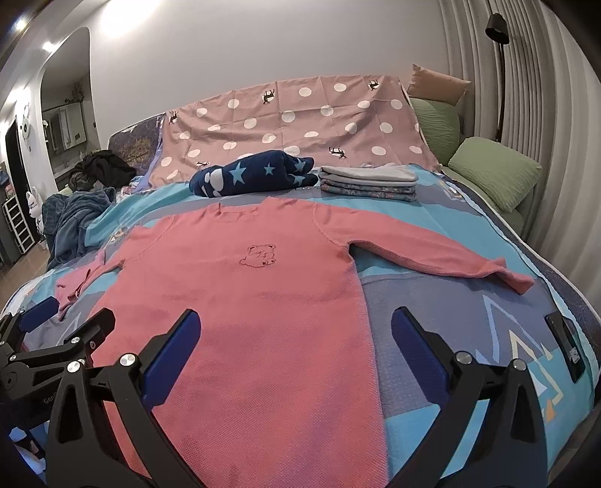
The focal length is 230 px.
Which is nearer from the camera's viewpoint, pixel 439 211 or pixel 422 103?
pixel 439 211

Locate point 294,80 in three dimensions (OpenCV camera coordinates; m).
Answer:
(-0.017, -0.932, 1.075)

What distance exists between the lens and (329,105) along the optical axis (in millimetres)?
1056

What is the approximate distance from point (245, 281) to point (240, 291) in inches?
0.70

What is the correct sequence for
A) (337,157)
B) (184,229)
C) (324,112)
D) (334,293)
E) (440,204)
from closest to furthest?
(334,293), (184,229), (440,204), (337,157), (324,112)

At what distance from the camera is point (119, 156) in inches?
43.66

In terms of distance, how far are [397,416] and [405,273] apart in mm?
182

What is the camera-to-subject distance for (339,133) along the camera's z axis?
1002 mm

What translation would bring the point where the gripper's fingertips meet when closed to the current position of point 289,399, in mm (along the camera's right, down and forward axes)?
(-8, 88, 27)

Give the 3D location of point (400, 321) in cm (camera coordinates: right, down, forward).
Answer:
(4.9, 3.6, 9.7)

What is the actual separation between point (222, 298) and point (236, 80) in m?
1.37

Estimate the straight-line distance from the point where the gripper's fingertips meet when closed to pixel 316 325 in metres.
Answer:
0.10

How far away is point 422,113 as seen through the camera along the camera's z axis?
1017 millimetres

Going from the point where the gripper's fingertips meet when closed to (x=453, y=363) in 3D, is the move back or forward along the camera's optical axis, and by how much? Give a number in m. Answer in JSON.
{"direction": "back", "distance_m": 0.070}

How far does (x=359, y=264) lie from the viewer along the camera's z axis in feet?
0.95

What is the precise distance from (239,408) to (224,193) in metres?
0.54

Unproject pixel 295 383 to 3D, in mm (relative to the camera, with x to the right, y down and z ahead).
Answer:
(-2, 117, 169)

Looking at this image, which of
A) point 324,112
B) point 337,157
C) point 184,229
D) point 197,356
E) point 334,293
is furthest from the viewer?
point 324,112

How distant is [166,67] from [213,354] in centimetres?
172.2

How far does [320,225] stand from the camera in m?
0.37

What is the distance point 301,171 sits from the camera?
0.61m

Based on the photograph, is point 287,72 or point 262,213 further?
point 287,72

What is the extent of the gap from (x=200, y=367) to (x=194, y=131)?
1.27 meters

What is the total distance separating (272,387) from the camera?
0.17 metres

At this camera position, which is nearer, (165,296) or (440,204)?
(165,296)

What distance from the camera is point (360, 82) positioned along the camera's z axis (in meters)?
1.05

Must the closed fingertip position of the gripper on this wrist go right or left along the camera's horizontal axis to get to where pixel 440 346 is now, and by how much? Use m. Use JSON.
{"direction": "right", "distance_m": 0.053}
